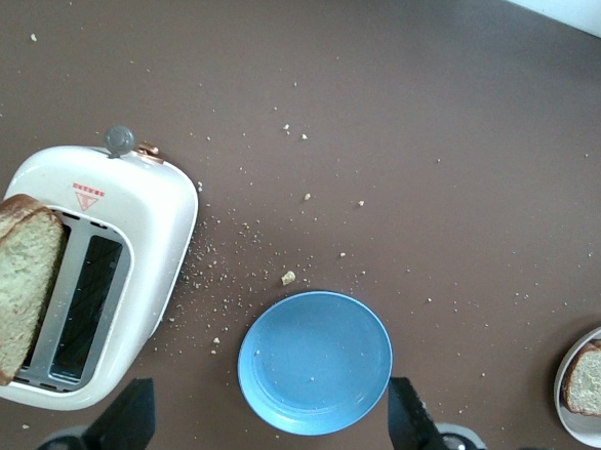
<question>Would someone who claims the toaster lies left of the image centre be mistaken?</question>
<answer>no</answer>
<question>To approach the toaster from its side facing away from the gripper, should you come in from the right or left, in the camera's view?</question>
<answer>left</answer>
